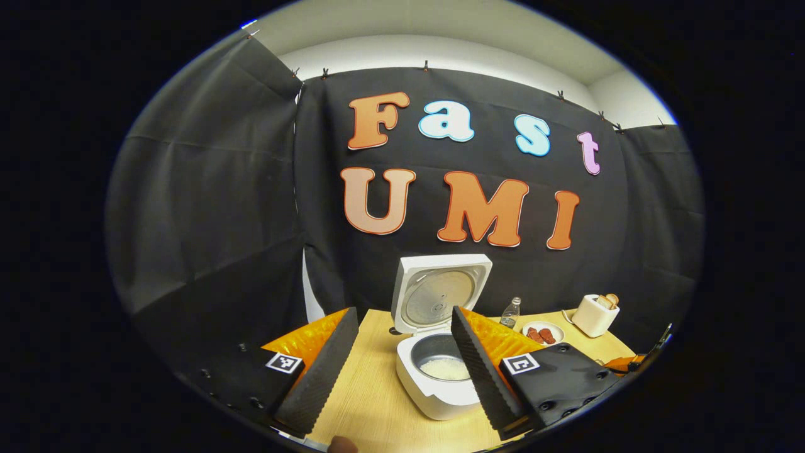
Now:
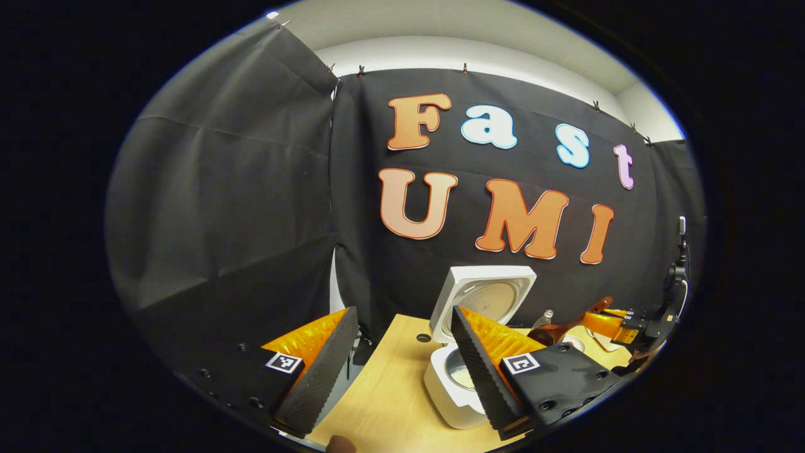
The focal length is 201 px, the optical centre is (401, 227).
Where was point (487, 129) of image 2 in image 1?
[444, 124]
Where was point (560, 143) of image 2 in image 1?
[518, 133]
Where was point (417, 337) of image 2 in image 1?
[390, 330]
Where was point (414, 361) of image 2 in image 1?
[387, 353]
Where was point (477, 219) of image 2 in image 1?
[437, 211]
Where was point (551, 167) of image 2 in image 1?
[510, 157]
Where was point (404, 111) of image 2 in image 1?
[363, 111]
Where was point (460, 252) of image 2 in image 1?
[423, 245]
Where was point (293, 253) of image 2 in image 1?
[263, 254]
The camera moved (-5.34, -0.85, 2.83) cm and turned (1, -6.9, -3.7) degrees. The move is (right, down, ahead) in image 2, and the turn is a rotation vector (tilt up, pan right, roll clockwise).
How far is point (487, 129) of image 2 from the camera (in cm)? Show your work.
Match in image 1: (444, 124)
Lens distortion: too large to triangulate
Depth by eye ≈ 68.0 cm
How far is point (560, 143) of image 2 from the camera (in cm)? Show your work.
Match in image 1: (518, 133)
Lens distortion: too large to triangulate
Depth by eye ≈ 58.8 cm
